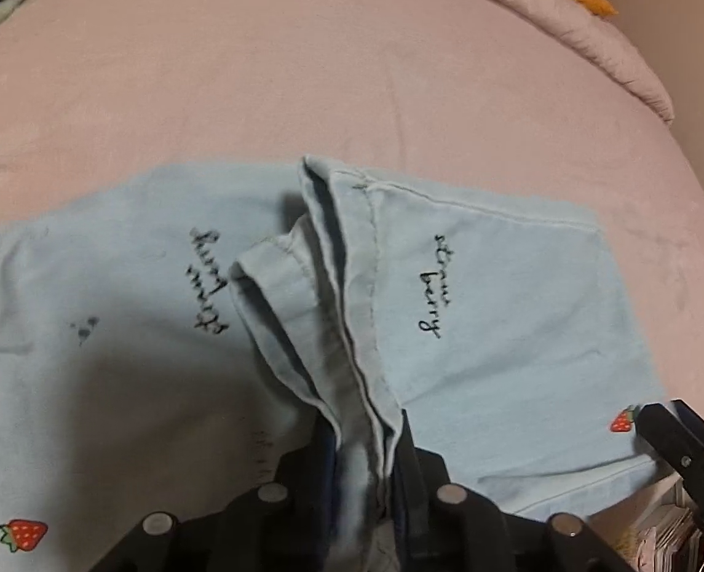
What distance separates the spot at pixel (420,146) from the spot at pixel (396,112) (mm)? 29 millimetres
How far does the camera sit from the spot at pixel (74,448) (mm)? 90 millimetres
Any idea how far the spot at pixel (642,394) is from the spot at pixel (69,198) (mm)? 303 millimetres
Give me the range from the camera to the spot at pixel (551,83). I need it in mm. 363 millimetres
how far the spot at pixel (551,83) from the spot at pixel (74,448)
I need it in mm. 522 millimetres
